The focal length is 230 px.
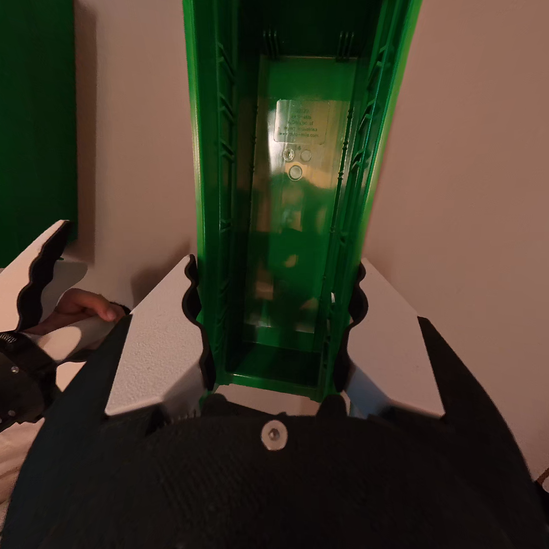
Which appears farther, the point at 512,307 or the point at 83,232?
the point at 83,232

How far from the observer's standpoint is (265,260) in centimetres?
20.9

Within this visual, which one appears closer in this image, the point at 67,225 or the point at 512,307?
the point at 67,225

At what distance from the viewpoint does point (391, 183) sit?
9.66 inches

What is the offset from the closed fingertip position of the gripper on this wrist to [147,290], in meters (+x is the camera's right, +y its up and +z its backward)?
(-0.186, -0.037, -0.186)

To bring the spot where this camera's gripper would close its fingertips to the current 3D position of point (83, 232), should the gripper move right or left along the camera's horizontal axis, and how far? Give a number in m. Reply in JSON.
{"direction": "left", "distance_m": 0.269}

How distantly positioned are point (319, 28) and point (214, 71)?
88mm

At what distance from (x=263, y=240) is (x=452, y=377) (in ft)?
0.535

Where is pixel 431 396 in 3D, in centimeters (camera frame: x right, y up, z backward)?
(4.1, -3.2, -6.1)

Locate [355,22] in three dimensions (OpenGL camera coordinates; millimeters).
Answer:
(51, 158, -144)

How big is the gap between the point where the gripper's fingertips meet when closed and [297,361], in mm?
119

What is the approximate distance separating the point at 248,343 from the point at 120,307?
0.524 ft

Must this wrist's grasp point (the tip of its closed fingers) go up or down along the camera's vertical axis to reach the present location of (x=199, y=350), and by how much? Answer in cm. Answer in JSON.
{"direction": "down", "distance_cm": 3.8}

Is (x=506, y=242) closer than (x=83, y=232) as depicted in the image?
Yes

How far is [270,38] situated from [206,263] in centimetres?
16.3

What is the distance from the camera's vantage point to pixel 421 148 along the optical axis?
0.759 feet

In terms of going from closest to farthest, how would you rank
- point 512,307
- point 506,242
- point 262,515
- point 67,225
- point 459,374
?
1. point 262,515
2. point 459,374
3. point 67,225
4. point 506,242
5. point 512,307

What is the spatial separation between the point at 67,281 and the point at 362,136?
26.1 centimetres

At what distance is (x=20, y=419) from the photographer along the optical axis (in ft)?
0.612

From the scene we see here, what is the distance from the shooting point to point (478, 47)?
0.200 m

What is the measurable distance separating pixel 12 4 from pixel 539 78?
0.452 m

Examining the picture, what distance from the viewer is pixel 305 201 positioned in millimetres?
191

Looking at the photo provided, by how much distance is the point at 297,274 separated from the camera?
0.684 feet

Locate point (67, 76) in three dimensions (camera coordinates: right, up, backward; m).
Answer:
(-0.225, 0.215, -0.250)

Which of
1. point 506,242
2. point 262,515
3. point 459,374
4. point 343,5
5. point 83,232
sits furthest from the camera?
point 83,232

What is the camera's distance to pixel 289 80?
173mm

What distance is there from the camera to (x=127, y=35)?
0.780ft
